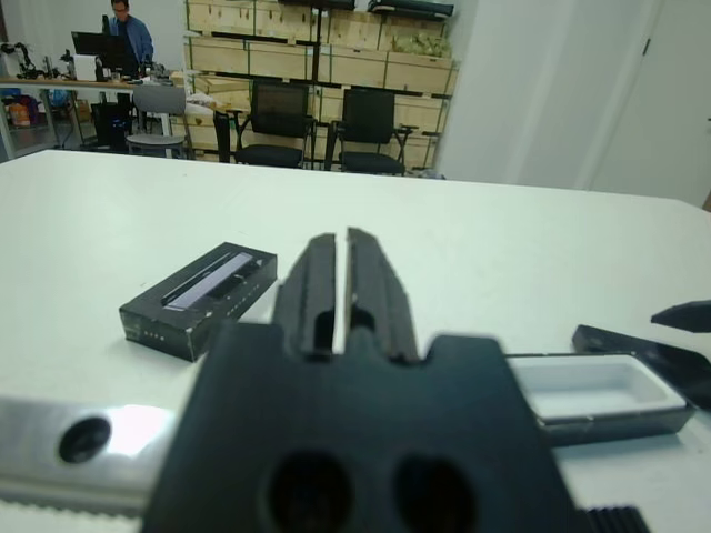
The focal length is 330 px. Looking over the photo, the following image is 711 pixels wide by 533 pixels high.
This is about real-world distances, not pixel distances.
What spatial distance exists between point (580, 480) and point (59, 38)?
424.2 cm

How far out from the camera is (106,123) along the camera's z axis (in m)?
2.786

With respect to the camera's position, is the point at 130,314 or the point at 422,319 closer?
the point at 130,314

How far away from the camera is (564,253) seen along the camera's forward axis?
400mm

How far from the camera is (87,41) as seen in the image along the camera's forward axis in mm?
2486

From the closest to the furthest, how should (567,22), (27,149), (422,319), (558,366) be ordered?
(558,366) → (422,319) → (567,22) → (27,149)

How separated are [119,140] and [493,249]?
3.396m

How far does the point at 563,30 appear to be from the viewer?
174.7 cm

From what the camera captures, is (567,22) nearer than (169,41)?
Yes

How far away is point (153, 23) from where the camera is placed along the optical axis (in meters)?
2.795

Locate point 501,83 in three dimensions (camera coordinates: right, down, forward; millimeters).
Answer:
(988, -1101, 1948)

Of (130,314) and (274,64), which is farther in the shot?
(274,64)

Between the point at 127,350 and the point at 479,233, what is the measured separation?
0.404 metres

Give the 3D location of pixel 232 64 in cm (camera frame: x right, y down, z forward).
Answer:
(-64.7, -127.6, 205.1)

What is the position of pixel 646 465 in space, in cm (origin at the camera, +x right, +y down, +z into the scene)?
(16.3, 10.4, 16.6)

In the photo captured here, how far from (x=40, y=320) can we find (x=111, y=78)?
3078mm

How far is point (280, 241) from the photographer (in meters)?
0.365

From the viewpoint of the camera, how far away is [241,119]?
1.995 m

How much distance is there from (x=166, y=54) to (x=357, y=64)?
197.2 centimetres

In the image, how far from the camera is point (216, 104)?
2.083 metres

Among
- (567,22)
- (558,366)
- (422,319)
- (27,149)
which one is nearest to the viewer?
(558,366)

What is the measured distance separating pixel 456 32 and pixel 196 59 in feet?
5.316

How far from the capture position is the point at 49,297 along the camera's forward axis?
243mm
